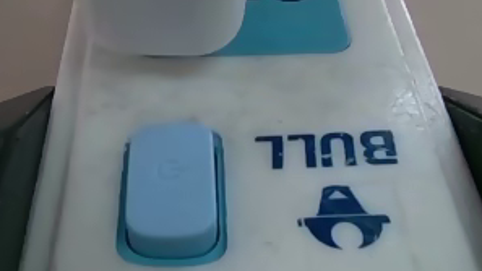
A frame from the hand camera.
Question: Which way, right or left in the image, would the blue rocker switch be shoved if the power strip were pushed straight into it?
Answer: left

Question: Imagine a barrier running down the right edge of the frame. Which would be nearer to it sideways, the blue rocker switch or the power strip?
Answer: the power strip

